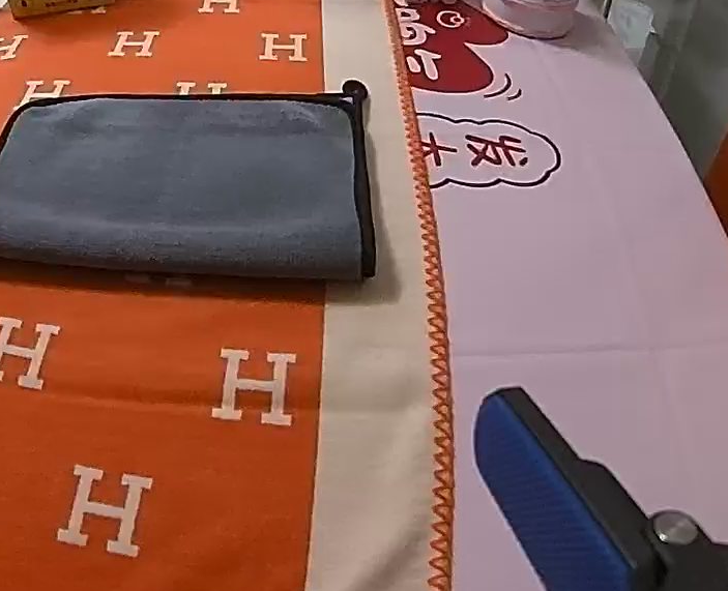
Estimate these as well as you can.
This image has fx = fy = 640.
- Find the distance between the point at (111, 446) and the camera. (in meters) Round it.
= 0.33
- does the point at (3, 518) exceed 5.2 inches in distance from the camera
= Yep.
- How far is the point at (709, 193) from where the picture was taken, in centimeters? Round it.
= 54
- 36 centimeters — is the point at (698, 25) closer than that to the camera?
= Nope.
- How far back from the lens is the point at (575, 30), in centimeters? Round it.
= 64
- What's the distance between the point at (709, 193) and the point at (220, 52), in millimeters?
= 493
